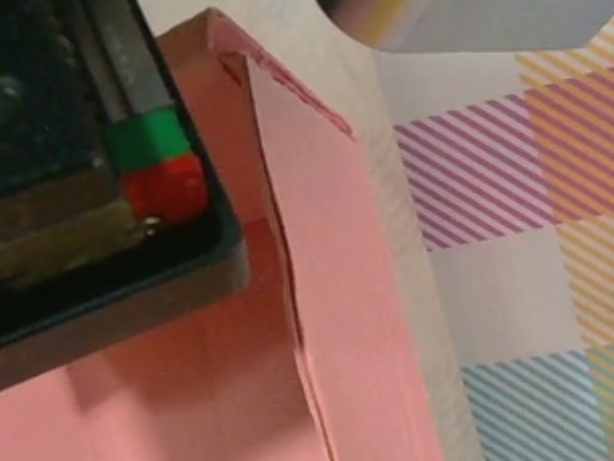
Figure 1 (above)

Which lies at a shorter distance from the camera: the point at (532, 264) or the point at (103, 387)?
The point at (103, 387) is nearer the lens.
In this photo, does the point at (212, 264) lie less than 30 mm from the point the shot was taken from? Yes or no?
no
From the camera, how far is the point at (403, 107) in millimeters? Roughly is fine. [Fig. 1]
Roughly 513 mm.
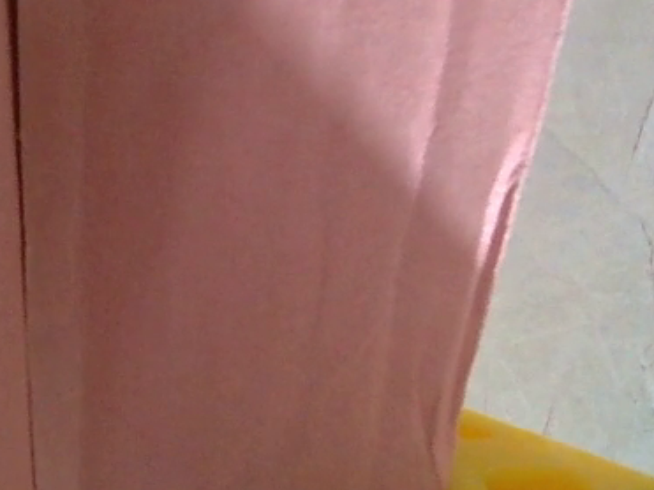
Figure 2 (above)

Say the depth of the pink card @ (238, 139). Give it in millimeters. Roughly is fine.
About 56 mm from the camera.
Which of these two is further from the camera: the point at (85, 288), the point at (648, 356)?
The point at (648, 356).
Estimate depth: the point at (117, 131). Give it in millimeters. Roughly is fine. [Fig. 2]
Roughly 53 mm.
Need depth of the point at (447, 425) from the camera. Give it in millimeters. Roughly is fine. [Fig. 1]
I'd say 472 mm.
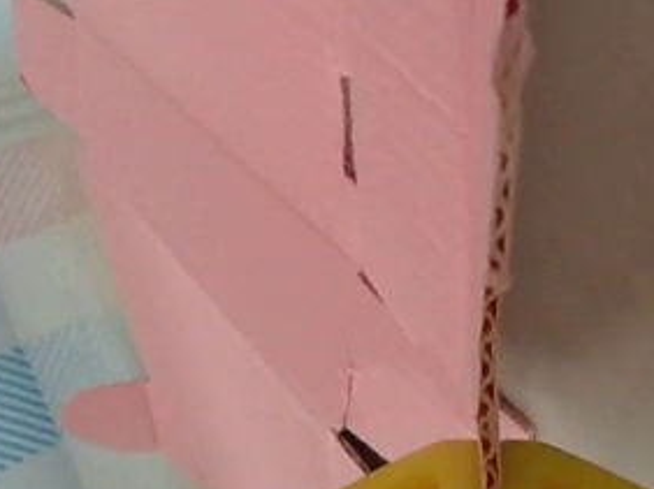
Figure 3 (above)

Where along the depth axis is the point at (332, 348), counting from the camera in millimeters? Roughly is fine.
About 187 mm.
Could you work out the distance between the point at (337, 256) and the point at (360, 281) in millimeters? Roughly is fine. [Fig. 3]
approx 8 mm
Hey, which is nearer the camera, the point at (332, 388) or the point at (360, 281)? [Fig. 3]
The nearer one is the point at (360, 281).
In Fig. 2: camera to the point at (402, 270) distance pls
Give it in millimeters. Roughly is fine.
About 63 mm.
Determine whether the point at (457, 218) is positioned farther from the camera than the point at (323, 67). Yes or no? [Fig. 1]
yes
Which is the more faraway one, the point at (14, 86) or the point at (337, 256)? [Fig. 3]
The point at (14, 86) is the more distant one.
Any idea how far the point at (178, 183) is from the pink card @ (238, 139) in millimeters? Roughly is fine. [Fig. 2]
Roughly 6 mm in a straight line.
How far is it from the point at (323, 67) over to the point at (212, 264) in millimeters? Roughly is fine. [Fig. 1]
It comes to 358 mm.
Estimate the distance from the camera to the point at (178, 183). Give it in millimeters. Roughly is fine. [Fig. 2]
About 56 mm from the camera.
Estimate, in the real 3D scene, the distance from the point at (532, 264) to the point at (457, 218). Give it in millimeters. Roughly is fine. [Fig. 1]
Roughly 57 mm.
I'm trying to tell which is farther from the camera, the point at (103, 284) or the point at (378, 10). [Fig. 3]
The point at (103, 284), it's more distant.
